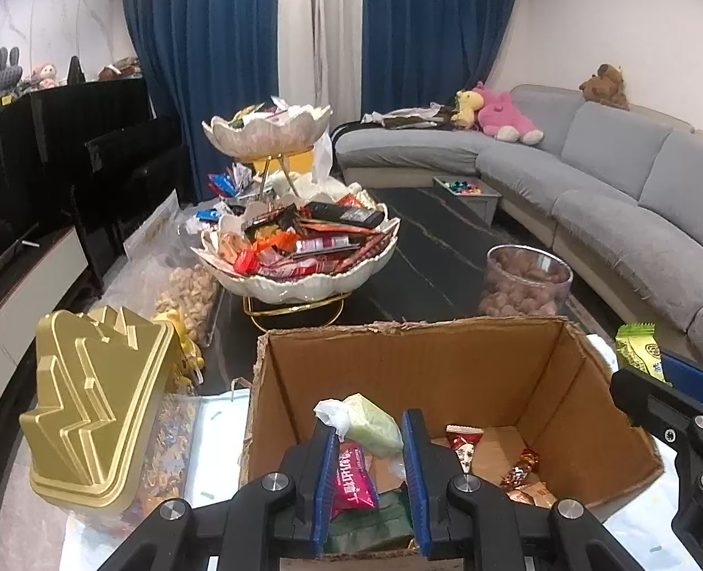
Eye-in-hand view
> Which sits in front relative to the camera, the grey sofa at <653, 215> or the open cardboard box at <430, 354>?
the open cardboard box
> Which object, the white twisted wrapper at <371, 427> or the gold-lidded candy jar at <95, 399>, has more distance to the camera?
the gold-lidded candy jar
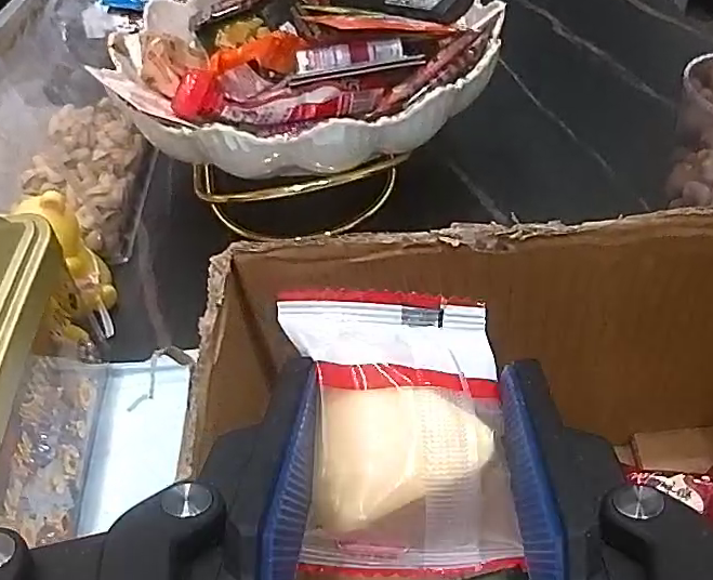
> Which sits in front relative to the camera, the two-tier shell-shaped snack stand at <311, 134> or the open cardboard box at <635, 275>?
the open cardboard box
> Which object, the pale cake at <392, 437> or the dark marble table at <581, 80>, has more distance to the camera?
the dark marble table
